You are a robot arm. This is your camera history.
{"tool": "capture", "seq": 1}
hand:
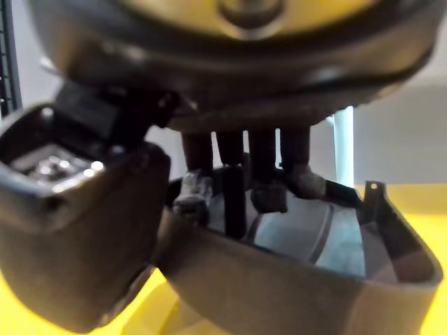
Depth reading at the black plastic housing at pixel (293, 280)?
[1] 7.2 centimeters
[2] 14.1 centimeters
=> 1
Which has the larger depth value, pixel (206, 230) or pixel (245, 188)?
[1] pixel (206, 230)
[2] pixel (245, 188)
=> 2
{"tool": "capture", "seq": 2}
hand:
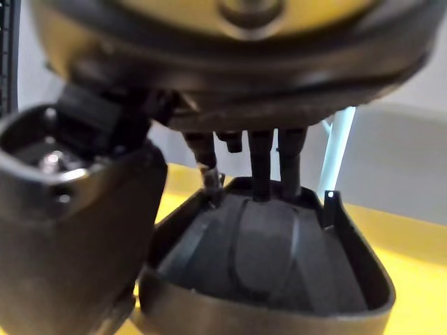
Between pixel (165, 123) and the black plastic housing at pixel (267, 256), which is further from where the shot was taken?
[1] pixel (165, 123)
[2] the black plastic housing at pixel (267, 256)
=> 2
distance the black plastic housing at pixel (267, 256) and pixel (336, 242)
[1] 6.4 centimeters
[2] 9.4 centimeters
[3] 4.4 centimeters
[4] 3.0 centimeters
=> 1
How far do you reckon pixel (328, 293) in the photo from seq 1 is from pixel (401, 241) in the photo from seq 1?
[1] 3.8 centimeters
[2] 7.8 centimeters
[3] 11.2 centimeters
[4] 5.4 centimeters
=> 2
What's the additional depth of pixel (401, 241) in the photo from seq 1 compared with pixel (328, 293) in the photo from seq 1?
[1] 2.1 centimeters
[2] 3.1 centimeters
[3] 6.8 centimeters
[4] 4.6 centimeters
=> 4
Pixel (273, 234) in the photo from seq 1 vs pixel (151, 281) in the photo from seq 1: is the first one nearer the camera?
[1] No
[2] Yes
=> 2
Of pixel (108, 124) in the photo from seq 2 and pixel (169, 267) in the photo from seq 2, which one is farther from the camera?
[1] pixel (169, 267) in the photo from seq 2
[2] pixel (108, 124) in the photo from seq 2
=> 1
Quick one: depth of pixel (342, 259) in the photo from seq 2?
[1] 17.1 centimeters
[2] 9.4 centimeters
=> 1
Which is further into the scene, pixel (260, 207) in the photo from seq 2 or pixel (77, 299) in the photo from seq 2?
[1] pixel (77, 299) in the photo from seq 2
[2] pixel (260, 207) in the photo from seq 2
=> 2
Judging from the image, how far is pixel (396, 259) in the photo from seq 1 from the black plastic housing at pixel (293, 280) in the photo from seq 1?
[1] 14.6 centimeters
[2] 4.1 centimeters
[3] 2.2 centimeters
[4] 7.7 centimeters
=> 4
